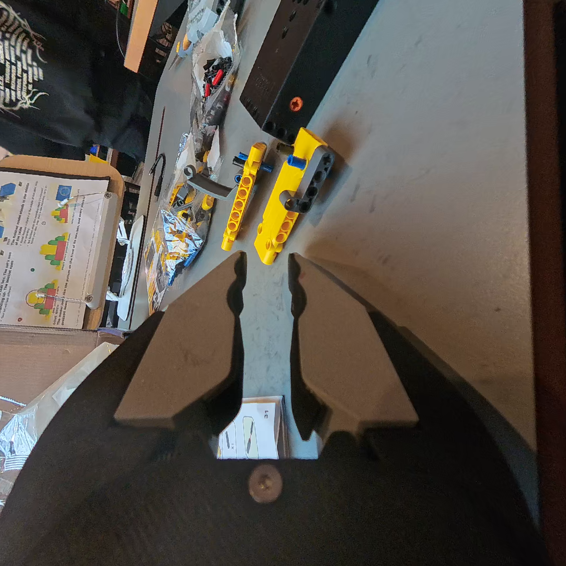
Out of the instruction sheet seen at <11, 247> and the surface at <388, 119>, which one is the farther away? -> the instruction sheet seen at <11, 247>
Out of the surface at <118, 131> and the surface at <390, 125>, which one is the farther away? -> the surface at <118, 131>
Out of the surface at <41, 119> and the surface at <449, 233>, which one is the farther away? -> the surface at <41, 119>
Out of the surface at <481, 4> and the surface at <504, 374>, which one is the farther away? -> the surface at <481, 4>
